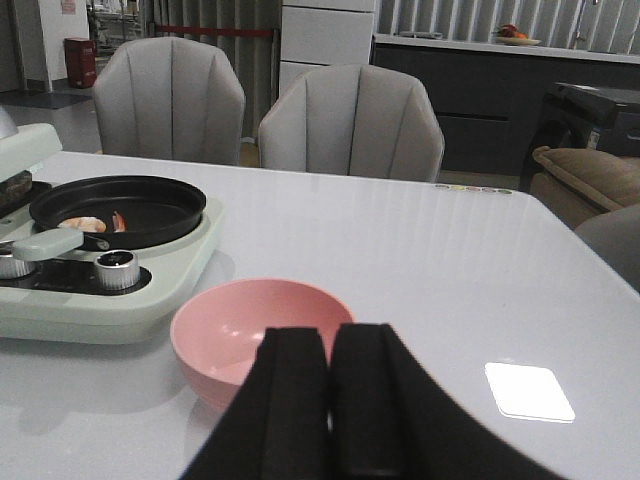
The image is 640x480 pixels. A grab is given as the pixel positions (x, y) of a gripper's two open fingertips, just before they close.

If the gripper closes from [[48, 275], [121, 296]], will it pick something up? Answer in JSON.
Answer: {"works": false, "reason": "slips"}

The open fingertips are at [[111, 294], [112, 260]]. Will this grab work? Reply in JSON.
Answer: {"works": true}

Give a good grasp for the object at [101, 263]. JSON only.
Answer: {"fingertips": [[79, 280], [154, 272]]}

